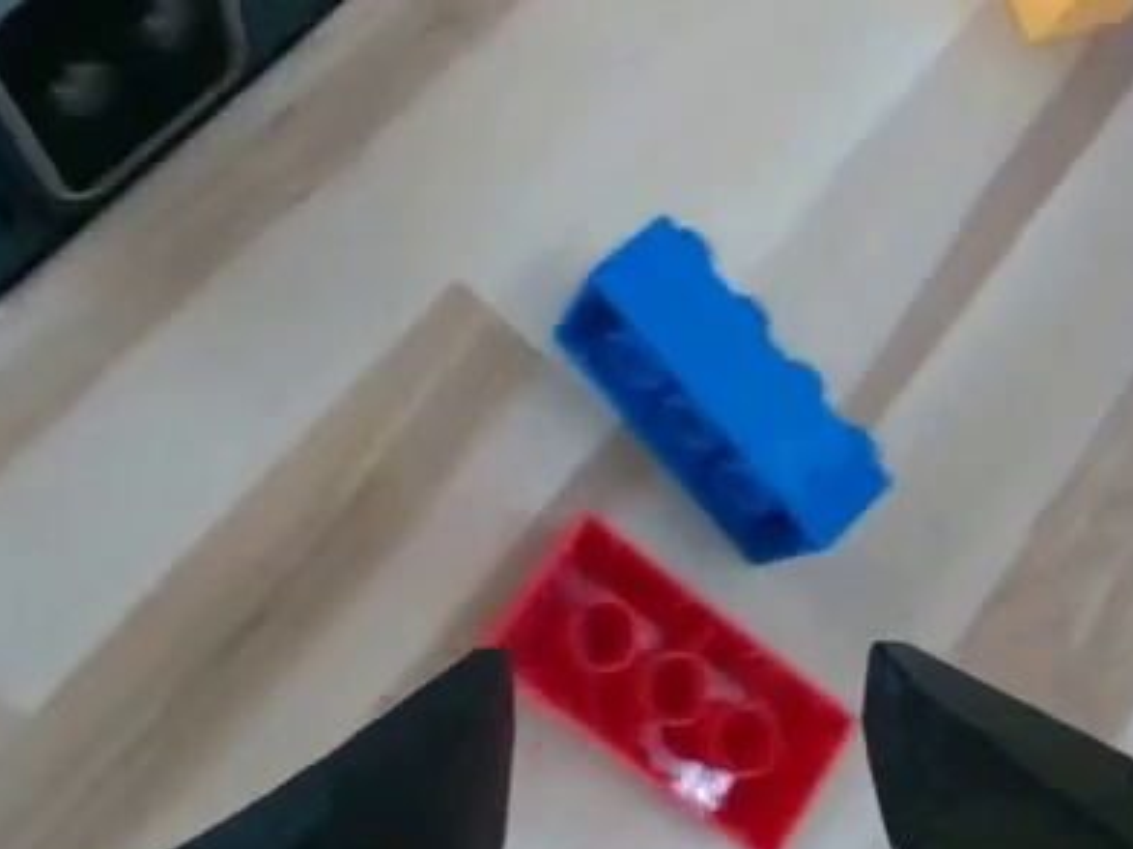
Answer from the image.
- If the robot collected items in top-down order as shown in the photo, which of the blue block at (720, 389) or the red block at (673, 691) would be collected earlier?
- the blue block
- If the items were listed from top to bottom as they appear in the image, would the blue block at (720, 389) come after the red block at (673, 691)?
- no
